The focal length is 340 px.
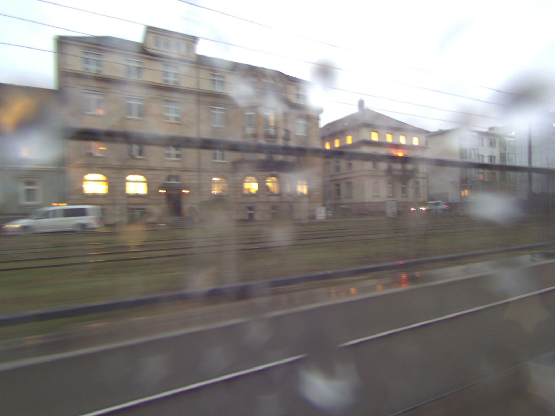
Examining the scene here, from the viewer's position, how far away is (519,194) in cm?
377

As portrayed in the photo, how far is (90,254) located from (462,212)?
295 inches

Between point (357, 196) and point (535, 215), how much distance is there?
45.8 m

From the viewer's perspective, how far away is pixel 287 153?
41518 mm

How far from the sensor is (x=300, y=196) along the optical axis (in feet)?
141

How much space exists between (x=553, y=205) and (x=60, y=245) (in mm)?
11137

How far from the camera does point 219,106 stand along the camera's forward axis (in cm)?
352

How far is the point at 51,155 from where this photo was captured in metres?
31.1

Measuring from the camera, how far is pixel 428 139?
62.0m

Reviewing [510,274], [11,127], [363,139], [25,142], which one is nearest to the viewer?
[510,274]

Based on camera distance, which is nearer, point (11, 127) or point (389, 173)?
point (11, 127)

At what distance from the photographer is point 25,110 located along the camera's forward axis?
1180 inches

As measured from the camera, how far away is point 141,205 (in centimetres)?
3472

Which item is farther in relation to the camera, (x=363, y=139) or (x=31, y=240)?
(x=363, y=139)

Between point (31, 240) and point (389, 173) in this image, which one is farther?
point (389, 173)

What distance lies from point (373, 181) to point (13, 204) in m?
41.2

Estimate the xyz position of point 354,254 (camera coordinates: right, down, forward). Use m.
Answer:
(1.38, 0.79, 6.03)

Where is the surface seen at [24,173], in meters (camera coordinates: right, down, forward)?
(-21.84, -2.87, 30.24)

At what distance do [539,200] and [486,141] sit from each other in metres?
68.6

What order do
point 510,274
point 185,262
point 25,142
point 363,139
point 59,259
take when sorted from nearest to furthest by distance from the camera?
1. point 510,274
2. point 185,262
3. point 59,259
4. point 25,142
5. point 363,139

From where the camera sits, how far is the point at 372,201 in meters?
48.6

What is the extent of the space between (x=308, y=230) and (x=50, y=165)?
2822 centimetres

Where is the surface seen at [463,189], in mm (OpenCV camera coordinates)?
(1786, -172, 3225)
